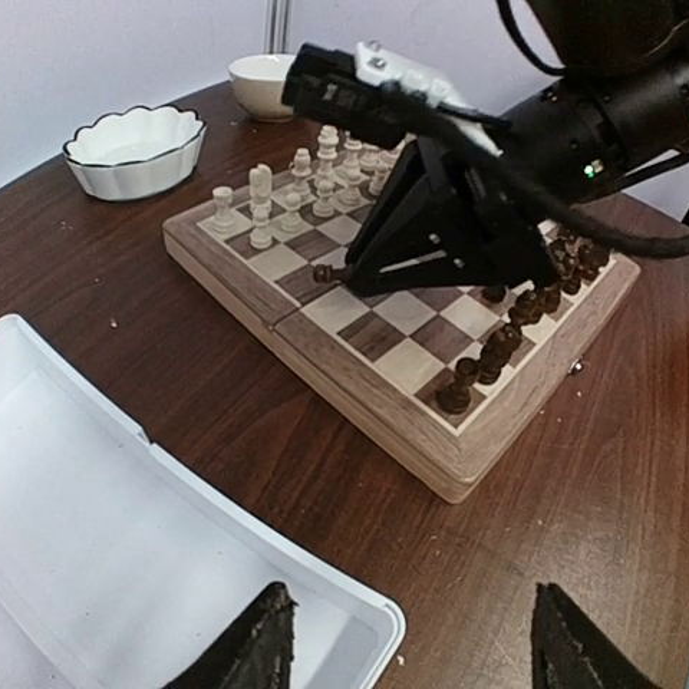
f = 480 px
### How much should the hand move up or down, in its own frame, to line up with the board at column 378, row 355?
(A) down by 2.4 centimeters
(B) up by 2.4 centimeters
A

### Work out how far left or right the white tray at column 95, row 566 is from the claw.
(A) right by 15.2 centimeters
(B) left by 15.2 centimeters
B

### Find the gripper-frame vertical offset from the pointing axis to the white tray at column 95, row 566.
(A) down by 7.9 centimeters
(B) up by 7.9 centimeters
A

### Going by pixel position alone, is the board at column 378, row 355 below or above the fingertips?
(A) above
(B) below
A

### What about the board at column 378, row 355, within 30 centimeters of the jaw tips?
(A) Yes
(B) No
A

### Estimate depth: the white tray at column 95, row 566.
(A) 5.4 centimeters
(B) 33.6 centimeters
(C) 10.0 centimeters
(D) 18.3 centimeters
D

